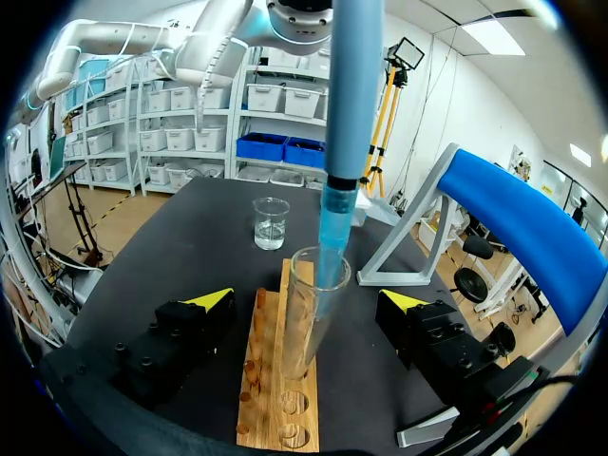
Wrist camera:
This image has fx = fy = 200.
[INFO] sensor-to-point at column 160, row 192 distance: 1.91 metres
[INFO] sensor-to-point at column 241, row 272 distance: 0.32 metres
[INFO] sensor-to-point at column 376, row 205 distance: 0.60 metres
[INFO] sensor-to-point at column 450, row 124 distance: 1.97 metres
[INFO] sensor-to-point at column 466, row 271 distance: 1.06 metres
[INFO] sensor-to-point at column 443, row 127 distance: 2.00 metres
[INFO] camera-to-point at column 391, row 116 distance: 1.62 metres
